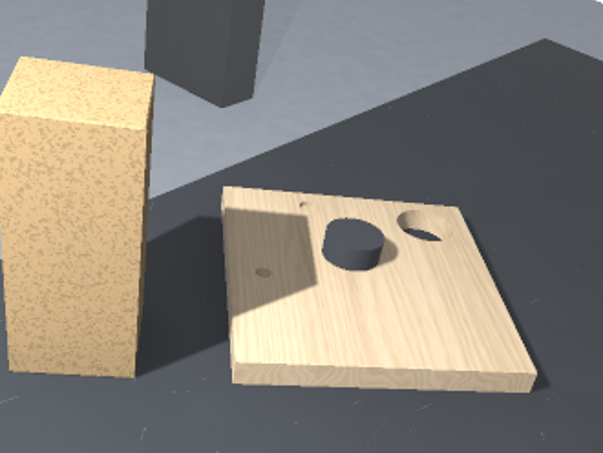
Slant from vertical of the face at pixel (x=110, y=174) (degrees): 0
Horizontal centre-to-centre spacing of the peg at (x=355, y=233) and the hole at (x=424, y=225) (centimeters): 8.7
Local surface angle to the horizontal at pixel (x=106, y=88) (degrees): 0
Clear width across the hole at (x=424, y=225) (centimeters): 4.7
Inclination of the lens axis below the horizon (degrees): 31
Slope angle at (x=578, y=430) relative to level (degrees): 0
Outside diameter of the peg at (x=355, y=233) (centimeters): 4.4
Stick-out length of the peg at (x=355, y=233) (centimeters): 1.9
